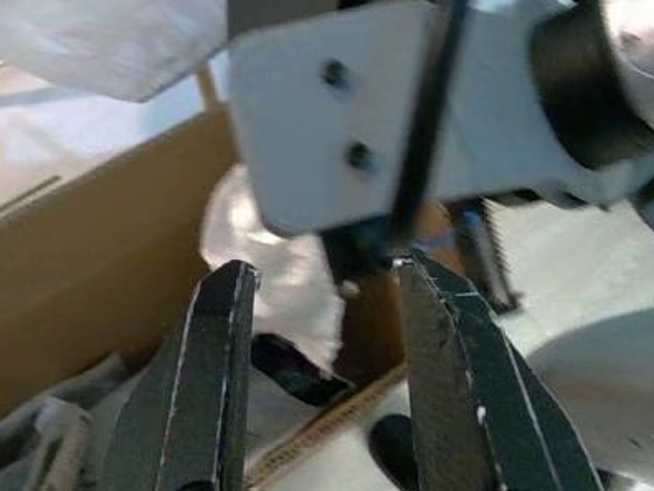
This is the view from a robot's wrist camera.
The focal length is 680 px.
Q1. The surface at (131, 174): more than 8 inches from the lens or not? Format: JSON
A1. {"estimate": true}

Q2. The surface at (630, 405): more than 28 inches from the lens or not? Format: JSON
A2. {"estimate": false}

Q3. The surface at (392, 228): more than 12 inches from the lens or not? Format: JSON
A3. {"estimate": false}

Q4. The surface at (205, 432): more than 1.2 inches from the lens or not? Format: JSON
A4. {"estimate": true}

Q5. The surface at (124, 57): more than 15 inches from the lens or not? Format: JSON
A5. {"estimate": true}

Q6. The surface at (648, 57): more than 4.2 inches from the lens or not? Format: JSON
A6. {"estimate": true}

